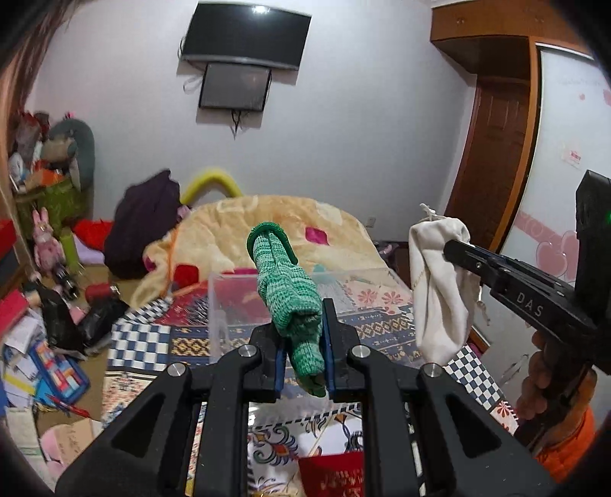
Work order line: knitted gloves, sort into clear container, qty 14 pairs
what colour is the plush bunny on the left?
The plush bunny is pink.

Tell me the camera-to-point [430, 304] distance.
The depth is 6.7 inches.

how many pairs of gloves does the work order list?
The work order lists 14 pairs.

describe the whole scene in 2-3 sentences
It's a bedroom with a bed covered in a multi-patterned spread and a yellowish blanket, with a clear plastic container on top. A black gripper in front holds a green knitted item, and a second hand-held gripper on the right holds a white cloth. The left side is cluttered with bags, papers and a plush toy, and a screen is mounted on the back wall.

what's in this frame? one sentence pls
A gripper holds a green knitted item over a clear plastic container on a patterned bedspread, in a cluttered bedroom.

